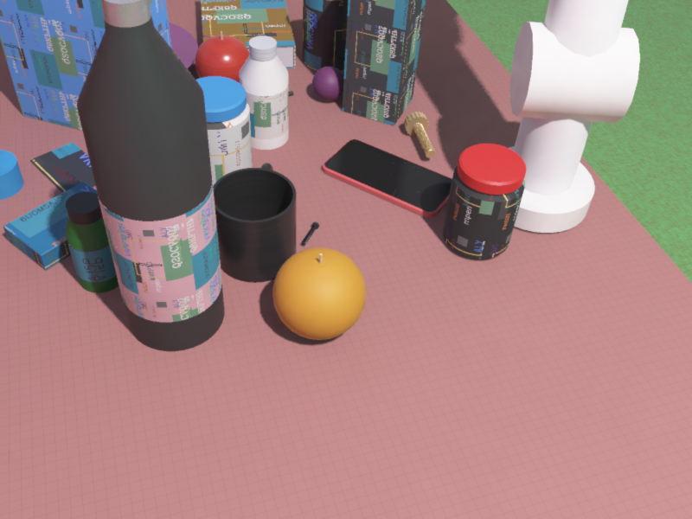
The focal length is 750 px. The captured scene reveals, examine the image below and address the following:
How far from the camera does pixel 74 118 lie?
881 millimetres

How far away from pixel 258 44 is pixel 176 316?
0.336 m

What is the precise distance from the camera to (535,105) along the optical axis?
0.706m

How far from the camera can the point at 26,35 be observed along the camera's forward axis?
818mm

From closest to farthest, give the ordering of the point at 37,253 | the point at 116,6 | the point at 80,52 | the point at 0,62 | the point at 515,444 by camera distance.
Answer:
the point at 116,6 → the point at 515,444 → the point at 37,253 → the point at 80,52 → the point at 0,62

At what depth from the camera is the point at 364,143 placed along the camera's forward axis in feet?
2.912

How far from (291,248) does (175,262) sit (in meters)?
0.163

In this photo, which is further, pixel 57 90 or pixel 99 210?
pixel 57 90

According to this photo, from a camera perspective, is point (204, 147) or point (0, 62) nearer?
point (204, 147)

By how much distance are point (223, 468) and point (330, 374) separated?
12.4 cm

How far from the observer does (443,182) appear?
843mm

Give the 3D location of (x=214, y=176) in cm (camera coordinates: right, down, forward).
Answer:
(-13.5, -8.6, 76.8)

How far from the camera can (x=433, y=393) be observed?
648mm

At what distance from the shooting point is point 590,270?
0.765 m

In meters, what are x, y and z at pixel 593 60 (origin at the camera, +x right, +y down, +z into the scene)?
(0.226, -0.181, 0.684)

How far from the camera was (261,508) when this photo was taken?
56.5 centimetres

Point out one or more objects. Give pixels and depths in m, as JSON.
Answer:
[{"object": "bolt", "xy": [419, 130], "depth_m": 0.894}, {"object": "card", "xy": [66, 167], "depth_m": 0.839}, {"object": "bottle", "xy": [153, 180], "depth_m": 0.531}, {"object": "phone", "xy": [390, 177], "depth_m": 0.843}]

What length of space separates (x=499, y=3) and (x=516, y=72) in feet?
7.073
